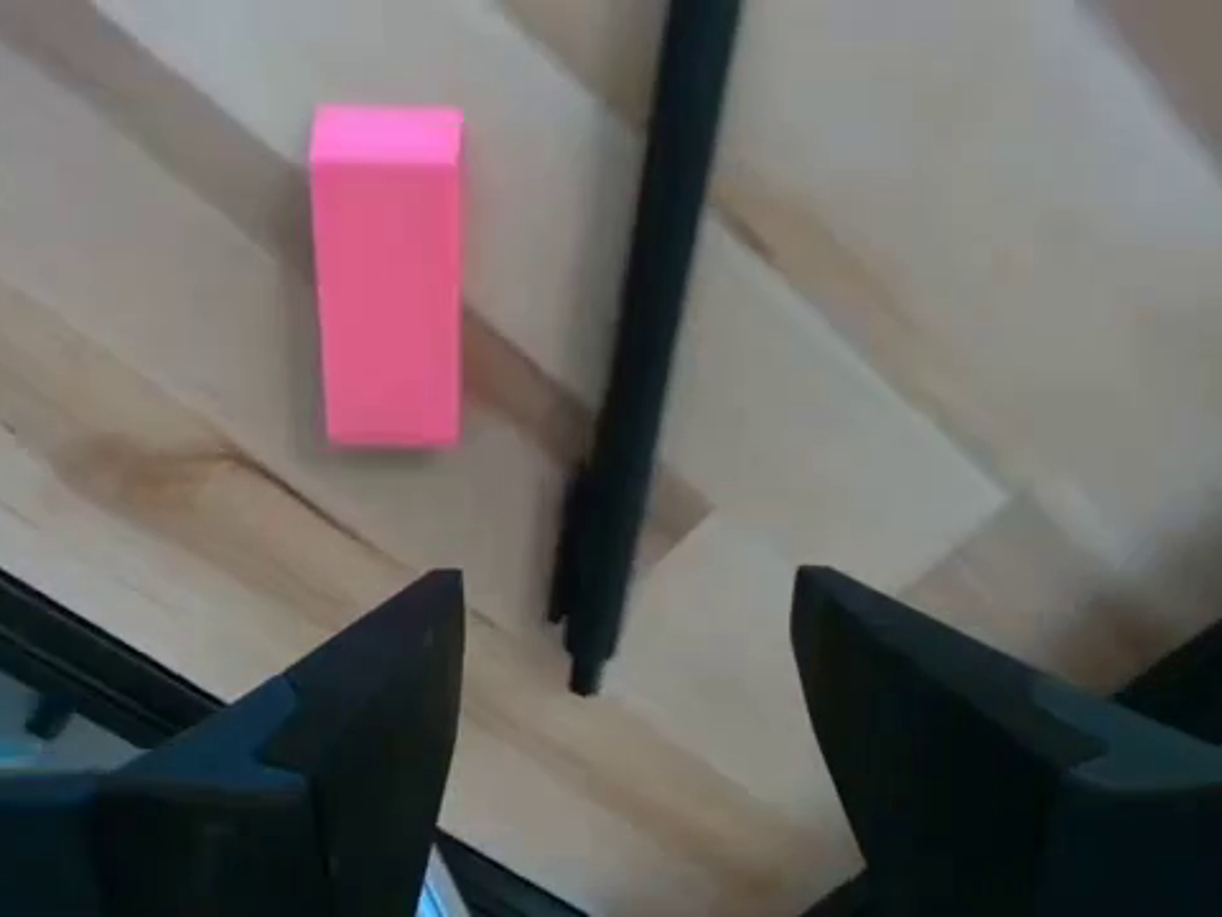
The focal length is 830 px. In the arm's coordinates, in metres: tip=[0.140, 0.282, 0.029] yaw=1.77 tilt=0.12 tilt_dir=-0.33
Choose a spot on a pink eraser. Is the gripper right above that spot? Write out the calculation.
Pink eraser: at (388, 276)
Spot straight below the gripper: (635, 482)
Gap right in the image ≈ -0.039 m
Gap up in the image ≈ 0.034 m
Image right, in the arm's axes = (cos(yaw), sin(yaw)) = (cos(1.77), sin(1.77)) = (-0.198, 0.980)
Image up, in the arm's axes = (-sin(yaw), cos(yaw)) = (-0.980, -0.198)
Move = gap right × image right + gap up × image up = -0.039 × (-0.198, 0.980) + 0.034 × (-0.980, -0.198) = (-0.026, -0.045) m
Goal = tip + move = (0.140, 0.282) + (-0.026, -0.045) = (0.114, 0.237) m
Distance to move = √((-0.026)² + (-0.045)²) = 0.052 m
Lined up (within 0.02 m)? 0.052 ≥ 0.02, so no
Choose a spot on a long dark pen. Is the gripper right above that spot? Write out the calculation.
Long dark pen: at (637, 317)
Spot straight below the gripper: (635, 482)
Gap right in the image ≈ 0.000 m
Gap up in the image ≈ 0.029 m
Image right, in the arm's axes = (cos(yaw), sin(yaw)) = (cos(1.77), sin(1.77)) = (-0.198, 0.980)
Image up, in the arm's axes = (-sin(yaw), cos(yaw)) = (-0.980, -0.198)
Move = gap right × image right + gap up × image up = 0.000 × (-0.198, 0.980) + 0.029 × (-0.980, -0.198) = (-0.028, -0.006) m
Goal = tip + move = (0.140, 0.282) + (-0.028, -0.006) = (0.112, 0.276) m
Distance to move = √((-0.028)² + (-0.006)²) = 0.029 m
Lined up (within 0.02 m)? 0.029 ≥ 0.02, so no
